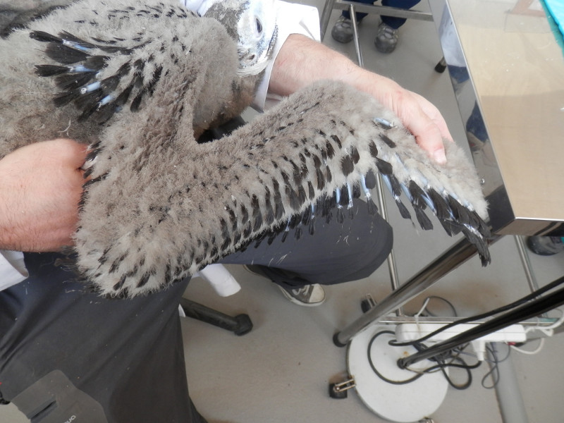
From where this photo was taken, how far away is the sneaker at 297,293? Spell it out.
forty-three inches
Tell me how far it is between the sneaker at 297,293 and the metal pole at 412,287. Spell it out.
fifteen inches
